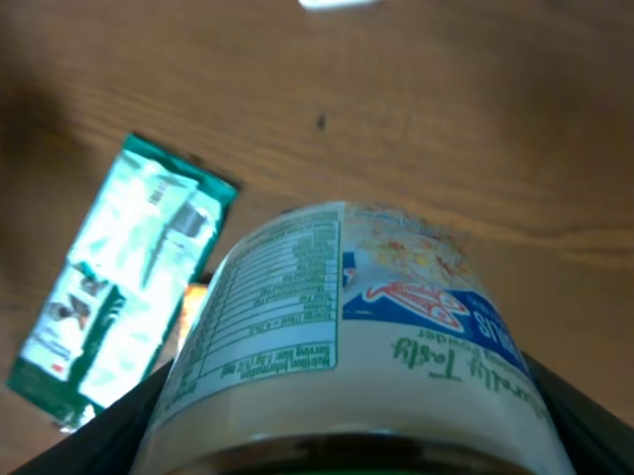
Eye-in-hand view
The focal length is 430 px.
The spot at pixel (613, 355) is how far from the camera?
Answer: 39.0 centimetres
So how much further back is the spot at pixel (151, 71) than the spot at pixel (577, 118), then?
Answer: 6.5 centimetres
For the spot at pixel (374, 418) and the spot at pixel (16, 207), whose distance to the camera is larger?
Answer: the spot at pixel (16, 207)
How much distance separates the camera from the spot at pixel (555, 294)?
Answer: 40.0 centimetres
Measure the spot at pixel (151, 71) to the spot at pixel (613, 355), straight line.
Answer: 55.1 centimetres
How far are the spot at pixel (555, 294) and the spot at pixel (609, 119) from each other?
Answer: 18.1 centimetres
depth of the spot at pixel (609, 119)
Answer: 40.1 centimetres
